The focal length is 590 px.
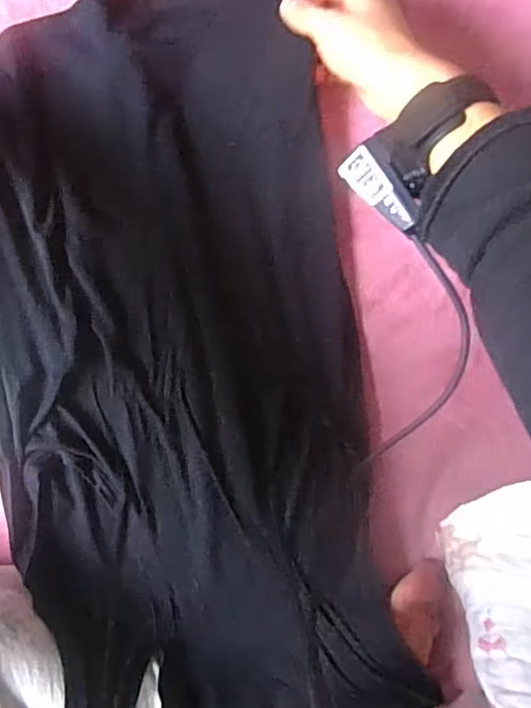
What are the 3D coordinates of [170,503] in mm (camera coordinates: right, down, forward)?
(-84, 124, 495)

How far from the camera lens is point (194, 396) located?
1.595ft

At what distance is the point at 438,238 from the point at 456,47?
215 millimetres

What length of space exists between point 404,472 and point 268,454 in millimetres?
113

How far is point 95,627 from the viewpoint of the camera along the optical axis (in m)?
0.462

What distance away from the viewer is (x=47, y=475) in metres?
0.468

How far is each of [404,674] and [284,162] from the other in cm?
41.1

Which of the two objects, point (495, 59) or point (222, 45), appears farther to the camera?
point (495, 59)

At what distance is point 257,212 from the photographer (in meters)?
0.482

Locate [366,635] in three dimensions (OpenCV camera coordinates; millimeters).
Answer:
(71, 224, 511)

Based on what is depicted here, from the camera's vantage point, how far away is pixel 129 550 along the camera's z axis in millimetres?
483

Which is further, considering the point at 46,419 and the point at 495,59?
the point at 495,59

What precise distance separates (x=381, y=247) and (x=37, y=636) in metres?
0.407

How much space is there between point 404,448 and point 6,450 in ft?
1.077

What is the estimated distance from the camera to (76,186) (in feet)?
1.488

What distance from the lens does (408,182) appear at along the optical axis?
398 millimetres

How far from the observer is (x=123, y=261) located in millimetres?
468

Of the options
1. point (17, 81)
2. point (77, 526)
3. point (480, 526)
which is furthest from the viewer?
point (77, 526)

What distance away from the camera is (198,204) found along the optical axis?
46.8cm

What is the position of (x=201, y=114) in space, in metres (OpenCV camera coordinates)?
(-0.054, -0.190, 0.457)

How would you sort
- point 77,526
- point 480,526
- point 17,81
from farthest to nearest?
point 77,526 → point 17,81 → point 480,526

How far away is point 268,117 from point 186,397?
233mm

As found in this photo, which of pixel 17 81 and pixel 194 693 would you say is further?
pixel 194 693
